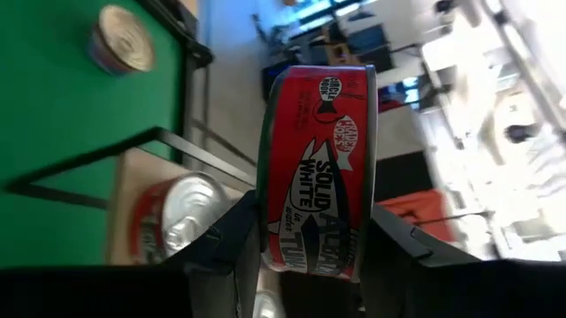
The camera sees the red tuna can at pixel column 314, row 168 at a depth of 8.1 cm.
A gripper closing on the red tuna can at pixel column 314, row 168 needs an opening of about 3.3 cm.
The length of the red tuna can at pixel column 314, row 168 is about 6.9 cm.
